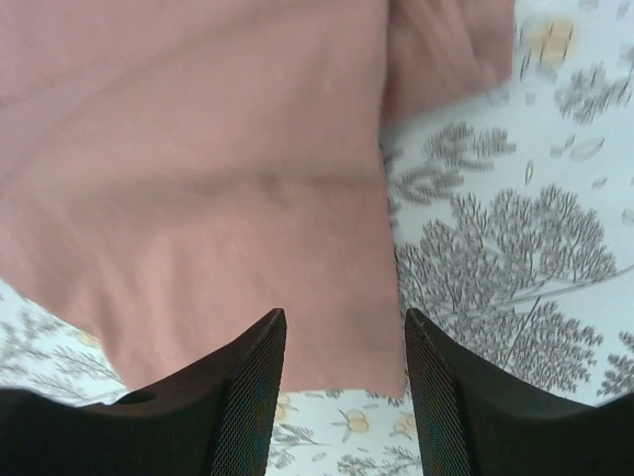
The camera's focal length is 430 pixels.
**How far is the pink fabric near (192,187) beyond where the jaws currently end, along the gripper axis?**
roughly 68 mm

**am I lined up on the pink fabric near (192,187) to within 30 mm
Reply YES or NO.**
NO

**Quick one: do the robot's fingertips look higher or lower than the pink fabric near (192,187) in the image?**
lower

